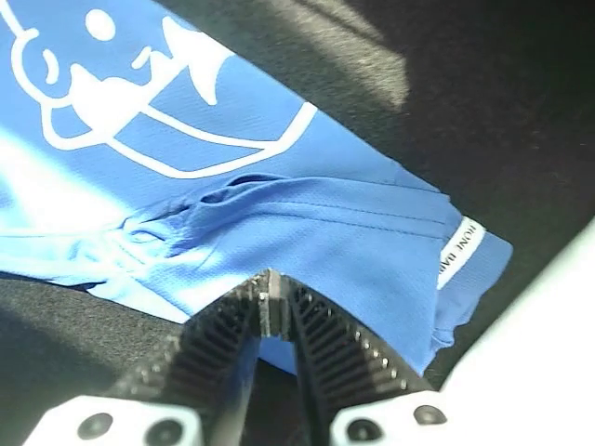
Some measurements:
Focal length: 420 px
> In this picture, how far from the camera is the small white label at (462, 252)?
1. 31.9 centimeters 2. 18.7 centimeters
2
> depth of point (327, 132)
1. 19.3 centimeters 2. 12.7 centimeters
1
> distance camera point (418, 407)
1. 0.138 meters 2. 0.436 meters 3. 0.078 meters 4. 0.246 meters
3
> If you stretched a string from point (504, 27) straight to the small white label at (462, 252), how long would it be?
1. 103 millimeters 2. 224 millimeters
1
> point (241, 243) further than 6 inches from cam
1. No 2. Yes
2
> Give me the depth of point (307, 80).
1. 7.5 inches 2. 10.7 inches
1
